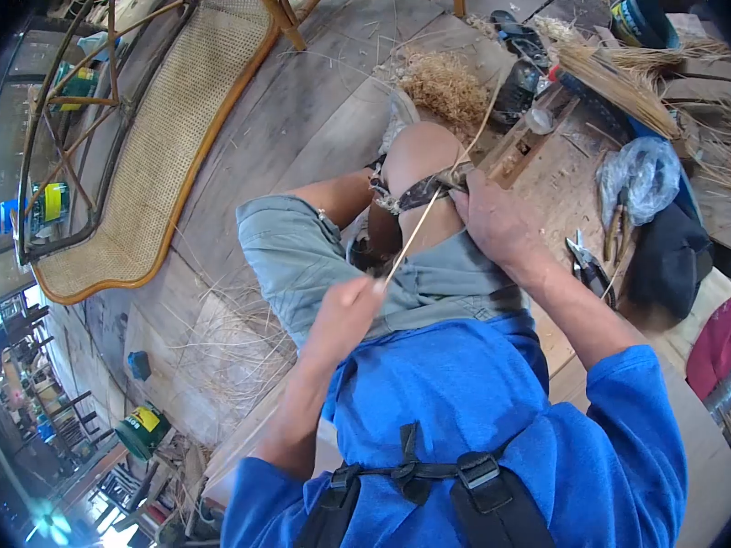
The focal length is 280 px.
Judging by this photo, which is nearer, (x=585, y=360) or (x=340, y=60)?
(x=585, y=360)

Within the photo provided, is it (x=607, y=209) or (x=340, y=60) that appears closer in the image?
(x=607, y=209)

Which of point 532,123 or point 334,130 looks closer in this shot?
point 532,123

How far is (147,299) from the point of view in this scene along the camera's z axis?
961 millimetres

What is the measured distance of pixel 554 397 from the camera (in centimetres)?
45.7

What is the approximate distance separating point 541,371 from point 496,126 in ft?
2.011

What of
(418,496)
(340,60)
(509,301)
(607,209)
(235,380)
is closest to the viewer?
(418,496)

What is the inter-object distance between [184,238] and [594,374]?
1.118 m

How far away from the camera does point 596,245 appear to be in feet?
1.316

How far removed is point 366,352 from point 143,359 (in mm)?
1319

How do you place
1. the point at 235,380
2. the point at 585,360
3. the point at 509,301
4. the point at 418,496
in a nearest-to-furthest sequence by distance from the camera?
the point at 418,496, the point at 585,360, the point at 509,301, the point at 235,380

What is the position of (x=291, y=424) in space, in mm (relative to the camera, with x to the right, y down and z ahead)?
(-91, 183, 298)

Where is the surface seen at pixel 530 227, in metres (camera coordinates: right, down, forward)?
(0.185, -0.054, 0.274)

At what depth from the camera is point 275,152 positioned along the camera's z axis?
2.386 feet

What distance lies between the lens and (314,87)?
2.168ft

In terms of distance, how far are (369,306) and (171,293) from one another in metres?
0.992

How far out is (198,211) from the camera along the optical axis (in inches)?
31.99

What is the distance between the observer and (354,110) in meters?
0.674

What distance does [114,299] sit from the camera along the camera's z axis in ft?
3.470

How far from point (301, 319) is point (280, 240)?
4.76 inches

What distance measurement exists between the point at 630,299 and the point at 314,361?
0.661 m

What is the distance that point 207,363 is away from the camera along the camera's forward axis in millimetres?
980

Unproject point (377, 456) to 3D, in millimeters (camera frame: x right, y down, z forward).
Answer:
(11, 170, 222)
